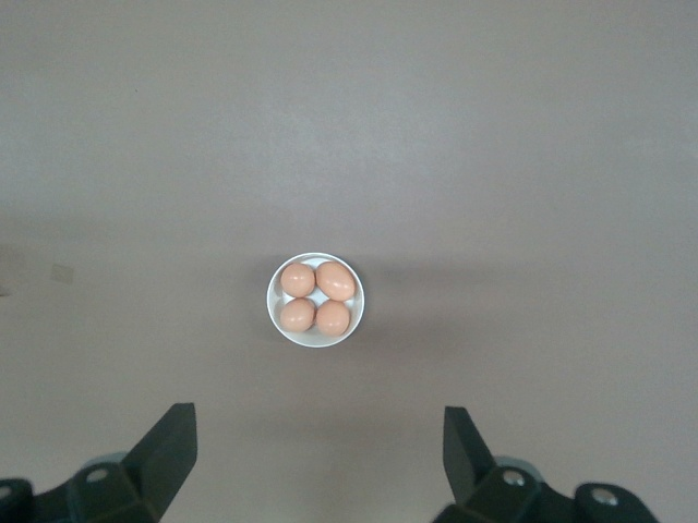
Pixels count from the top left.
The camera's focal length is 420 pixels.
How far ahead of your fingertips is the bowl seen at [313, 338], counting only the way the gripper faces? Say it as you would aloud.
thirty-seven centimetres
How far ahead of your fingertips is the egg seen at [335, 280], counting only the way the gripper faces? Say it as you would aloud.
thirty-five centimetres
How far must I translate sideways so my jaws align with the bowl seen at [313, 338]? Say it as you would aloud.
left: three centimetres
